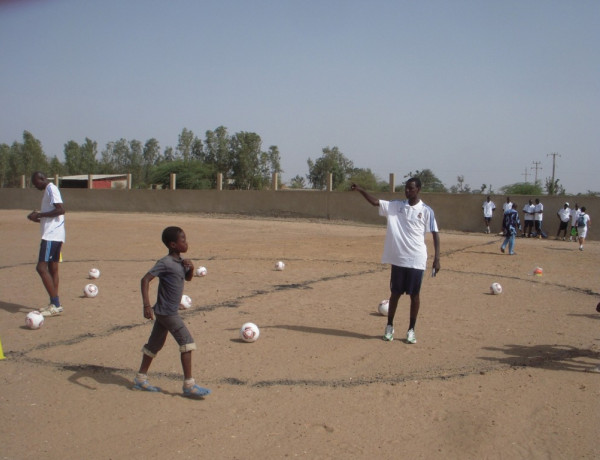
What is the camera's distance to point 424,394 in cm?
519

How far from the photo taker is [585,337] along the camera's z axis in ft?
23.7

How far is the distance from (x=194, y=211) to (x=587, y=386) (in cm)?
3149

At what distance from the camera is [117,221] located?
93.6ft

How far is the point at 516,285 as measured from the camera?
1131 cm

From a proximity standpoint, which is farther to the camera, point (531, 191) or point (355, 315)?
point (531, 191)

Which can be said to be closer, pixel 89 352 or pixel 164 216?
pixel 89 352

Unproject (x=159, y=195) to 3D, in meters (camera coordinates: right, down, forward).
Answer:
(-9.29, -2.28, 36.81)

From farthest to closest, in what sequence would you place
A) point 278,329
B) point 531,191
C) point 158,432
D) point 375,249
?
1. point 531,191
2. point 375,249
3. point 278,329
4. point 158,432

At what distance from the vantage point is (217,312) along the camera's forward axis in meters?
8.27

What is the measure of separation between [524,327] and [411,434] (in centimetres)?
401

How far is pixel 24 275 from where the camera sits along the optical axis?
1146 cm

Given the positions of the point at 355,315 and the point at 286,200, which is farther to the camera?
the point at 286,200

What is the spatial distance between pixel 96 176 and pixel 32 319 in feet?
161

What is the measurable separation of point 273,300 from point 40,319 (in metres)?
3.53

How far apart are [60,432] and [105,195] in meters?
36.9

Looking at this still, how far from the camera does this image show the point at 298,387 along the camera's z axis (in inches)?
210

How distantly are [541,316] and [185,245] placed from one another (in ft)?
19.4

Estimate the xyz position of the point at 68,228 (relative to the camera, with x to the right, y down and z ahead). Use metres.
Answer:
(-10.03, -0.07, 24.14)

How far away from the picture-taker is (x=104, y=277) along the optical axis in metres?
11.3

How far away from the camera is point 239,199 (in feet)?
111

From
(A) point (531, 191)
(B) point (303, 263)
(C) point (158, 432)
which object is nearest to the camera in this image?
(C) point (158, 432)

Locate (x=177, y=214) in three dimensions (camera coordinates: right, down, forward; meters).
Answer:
(-7.72, -0.98, 35.09)
